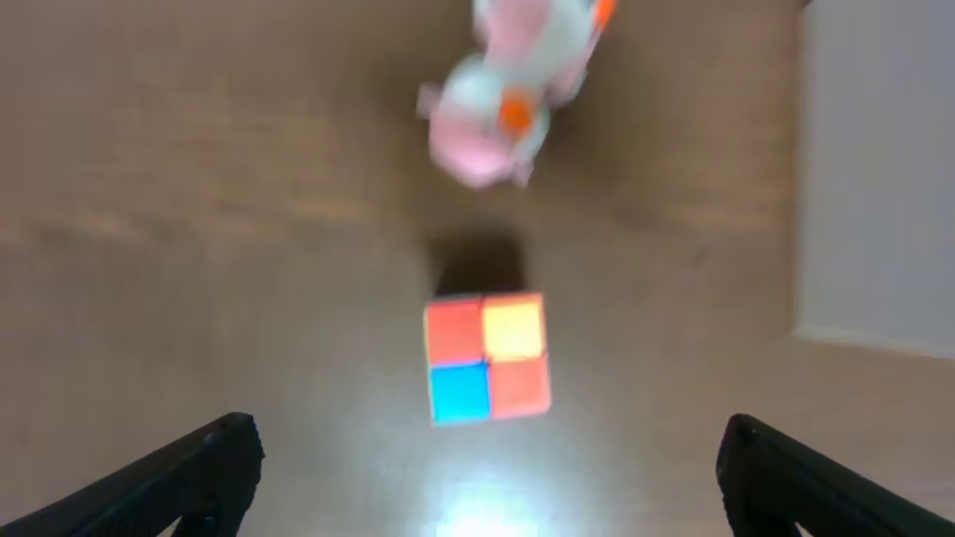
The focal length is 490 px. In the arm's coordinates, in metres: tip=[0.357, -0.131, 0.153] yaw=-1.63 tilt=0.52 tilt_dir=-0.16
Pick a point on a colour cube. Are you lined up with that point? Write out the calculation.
Colour cube: pixel (485, 337)
Going straight down, the gripper lands at: (463, 365)
Gap right in the picture ≈ 0.009 m
Gap up in the picture ≈ 0.012 m
Picture right, in the arm's axes = (cos(yaw), sin(yaw)) = (cos(-1.63), sin(-1.63)) = (-0.059, -0.998)
Picture up, in the arm's axes = (-sin(yaw), cos(yaw)) = (0.998, -0.059)
Move = gap right × picture right + gap up × picture up = 0.009 × (-0.059, -0.998) + 0.012 × (0.998, -0.059) = (0.011, -0.010) m
Target = tip + move = (0.357, -0.131) + (0.011, -0.010) = (0.368, -0.141) m
Distance to move = √(0.011² + (-0.010)²) = 0.015 m
Lined up (within 0.02 m)? 0.015 < 0.02, so yes
